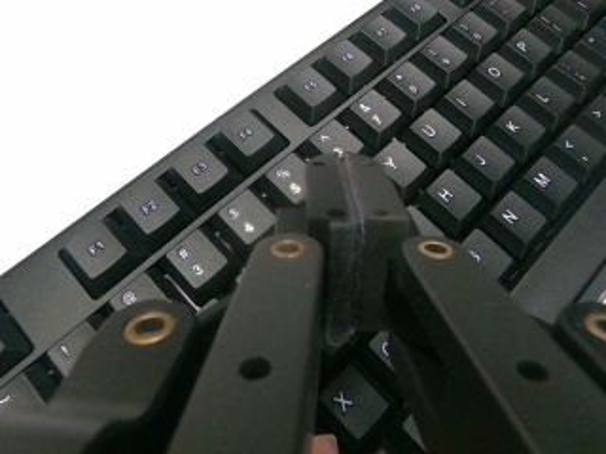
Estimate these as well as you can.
The real-world distance between the keyboard near (497,122) and pixel (169,243) is approximately 113 millimetres.
The distance between the camera and the keyboard near (497,122) comes out to 137 millimetres.
From where the picture was taken, pixel (93,210) is about 123 millimetres away.
